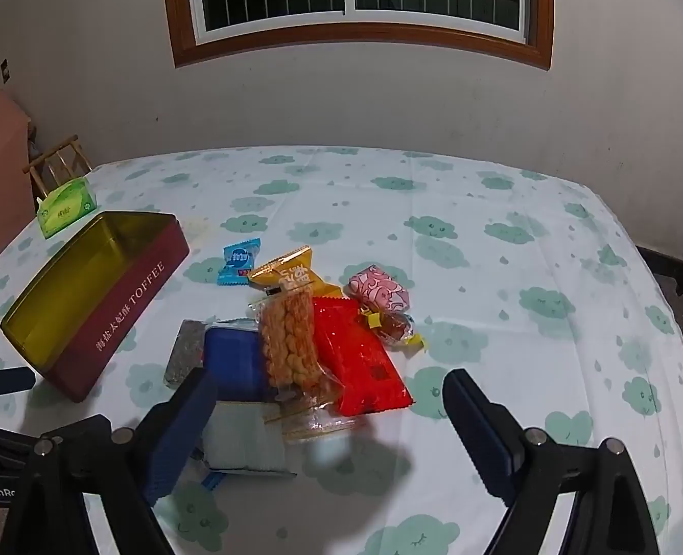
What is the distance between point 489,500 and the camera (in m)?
0.156

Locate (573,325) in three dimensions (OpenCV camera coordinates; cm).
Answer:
(24.0, 4.8, 25.6)

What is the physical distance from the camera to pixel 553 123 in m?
0.938

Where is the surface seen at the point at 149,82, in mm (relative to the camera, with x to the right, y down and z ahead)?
(-903, -944, 1075)

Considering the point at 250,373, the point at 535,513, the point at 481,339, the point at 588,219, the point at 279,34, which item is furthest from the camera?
the point at 279,34

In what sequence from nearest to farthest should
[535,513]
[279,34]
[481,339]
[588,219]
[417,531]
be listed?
1. [535,513]
2. [417,531]
3. [481,339]
4. [588,219]
5. [279,34]

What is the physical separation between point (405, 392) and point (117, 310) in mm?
270

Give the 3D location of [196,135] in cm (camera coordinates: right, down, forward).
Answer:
(-67.4, -67.2, 125.6)

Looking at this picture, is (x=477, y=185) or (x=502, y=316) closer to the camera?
(x=502, y=316)

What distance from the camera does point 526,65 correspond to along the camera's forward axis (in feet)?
2.701

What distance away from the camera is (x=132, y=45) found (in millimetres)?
933

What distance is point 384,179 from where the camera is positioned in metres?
0.472

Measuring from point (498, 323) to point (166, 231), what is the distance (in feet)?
1.165

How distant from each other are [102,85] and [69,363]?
69.12 inches

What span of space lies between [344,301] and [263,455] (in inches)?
5.61

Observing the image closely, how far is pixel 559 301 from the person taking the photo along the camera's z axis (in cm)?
28.1

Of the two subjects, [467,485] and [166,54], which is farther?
[166,54]

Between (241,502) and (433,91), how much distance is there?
125.7 centimetres

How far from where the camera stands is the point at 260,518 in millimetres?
154

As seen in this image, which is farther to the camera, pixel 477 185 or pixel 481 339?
pixel 477 185

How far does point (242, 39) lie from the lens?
3.092 ft

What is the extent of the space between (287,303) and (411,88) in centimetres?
110.4

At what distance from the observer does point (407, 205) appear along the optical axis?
0.414m
